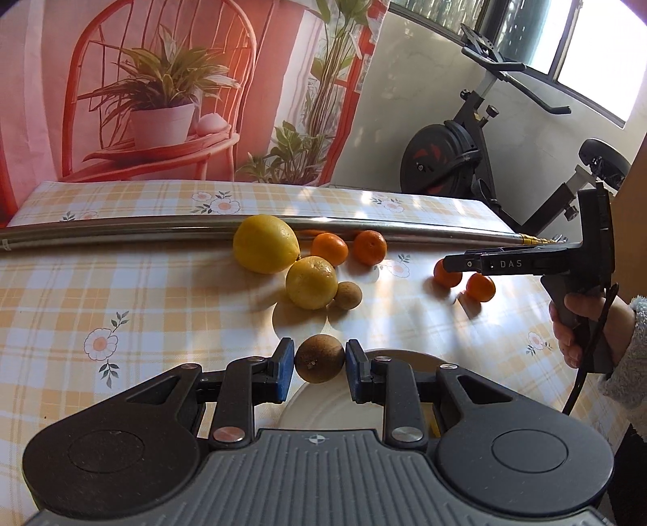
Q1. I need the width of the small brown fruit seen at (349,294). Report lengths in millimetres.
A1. 25 millimetres

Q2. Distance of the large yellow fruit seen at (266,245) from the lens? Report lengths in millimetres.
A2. 263 millimetres

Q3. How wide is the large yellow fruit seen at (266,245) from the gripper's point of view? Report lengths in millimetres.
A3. 60 millimetres

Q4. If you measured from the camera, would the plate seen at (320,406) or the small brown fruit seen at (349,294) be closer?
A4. The plate

